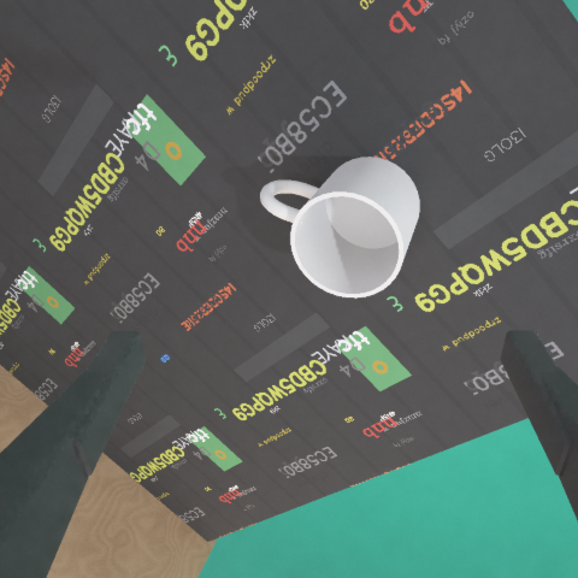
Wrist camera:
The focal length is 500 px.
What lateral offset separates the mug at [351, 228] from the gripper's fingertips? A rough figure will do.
24 millimeters to the right or so.
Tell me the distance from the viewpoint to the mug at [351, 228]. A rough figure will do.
Its depth is about 410 millimeters.
